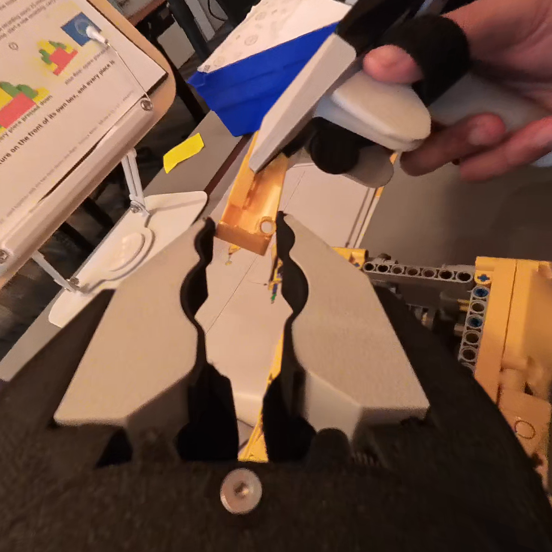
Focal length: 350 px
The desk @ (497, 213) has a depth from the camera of 24.3 cm.
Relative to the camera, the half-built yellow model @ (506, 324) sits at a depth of 15.6 cm.
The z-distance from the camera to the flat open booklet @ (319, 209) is 32.5 cm.
